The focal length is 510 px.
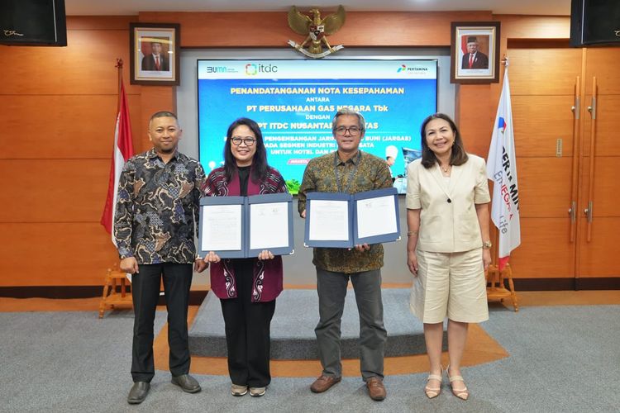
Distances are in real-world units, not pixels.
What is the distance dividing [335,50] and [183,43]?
1.31 metres

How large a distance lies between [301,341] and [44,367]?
1.58m

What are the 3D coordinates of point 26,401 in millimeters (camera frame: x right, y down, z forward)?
(-1487, 1024, 2689)

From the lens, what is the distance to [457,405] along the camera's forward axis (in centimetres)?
258

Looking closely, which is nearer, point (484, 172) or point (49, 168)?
point (484, 172)

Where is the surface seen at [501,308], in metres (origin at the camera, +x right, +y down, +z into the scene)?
(1.65, 0.88, 4.43)

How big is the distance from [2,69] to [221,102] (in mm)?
2040

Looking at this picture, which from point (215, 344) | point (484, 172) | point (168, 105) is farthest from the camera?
point (168, 105)

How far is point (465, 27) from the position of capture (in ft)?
14.6

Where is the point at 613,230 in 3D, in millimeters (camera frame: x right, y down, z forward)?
(2922, 227, 4938)

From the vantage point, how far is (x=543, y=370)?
120 inches

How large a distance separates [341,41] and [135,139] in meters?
2.06

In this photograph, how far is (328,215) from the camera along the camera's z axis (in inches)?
98.4

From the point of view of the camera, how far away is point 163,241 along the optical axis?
8.45 feet

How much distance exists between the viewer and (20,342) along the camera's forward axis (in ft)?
11.9

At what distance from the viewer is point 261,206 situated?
2492 mm

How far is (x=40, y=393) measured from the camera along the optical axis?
2787mm

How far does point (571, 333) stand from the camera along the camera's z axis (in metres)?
3.73

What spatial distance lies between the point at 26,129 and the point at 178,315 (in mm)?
3052

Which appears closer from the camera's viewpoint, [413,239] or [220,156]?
[413,239]

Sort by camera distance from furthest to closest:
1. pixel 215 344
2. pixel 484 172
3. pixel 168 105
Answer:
pixel 168 105 > pixel 215 344 > pixel 484 172

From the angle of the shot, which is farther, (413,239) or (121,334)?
(121,334)

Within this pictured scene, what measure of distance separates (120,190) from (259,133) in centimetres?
76
